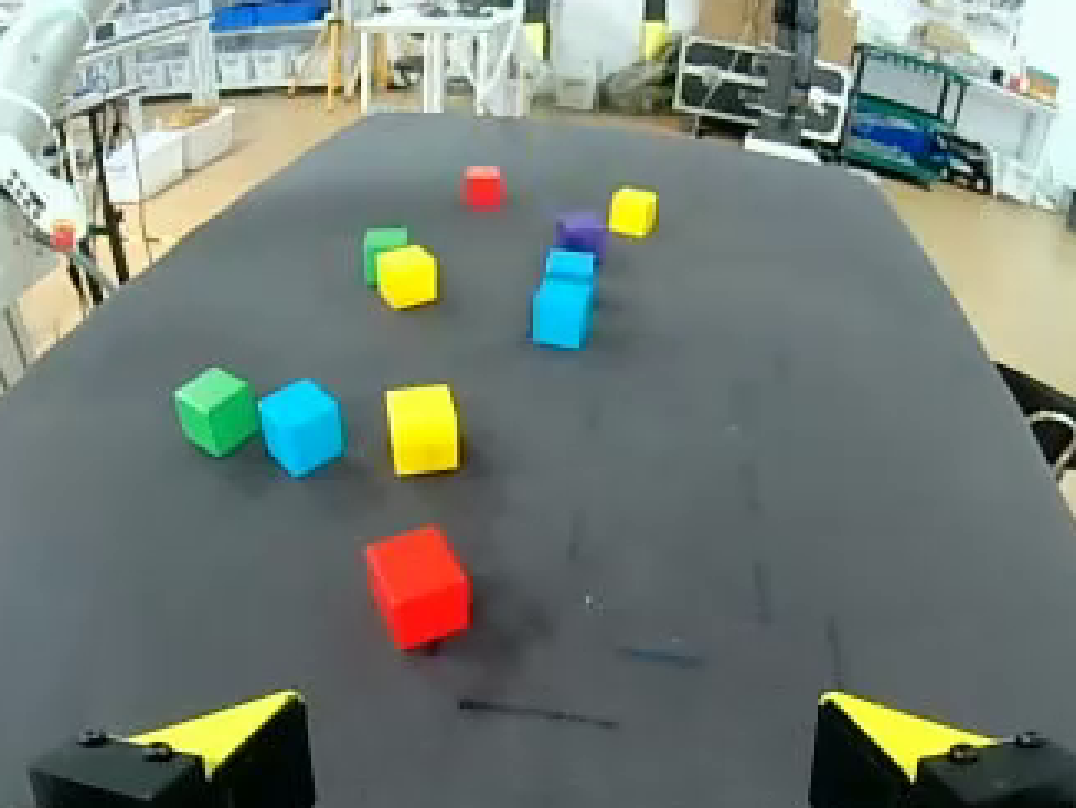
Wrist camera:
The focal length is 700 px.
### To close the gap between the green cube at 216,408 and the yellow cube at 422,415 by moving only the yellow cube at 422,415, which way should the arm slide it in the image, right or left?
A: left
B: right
A

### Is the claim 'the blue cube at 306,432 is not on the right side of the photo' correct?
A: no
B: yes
B

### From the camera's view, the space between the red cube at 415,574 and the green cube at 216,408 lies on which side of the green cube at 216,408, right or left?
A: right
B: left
A

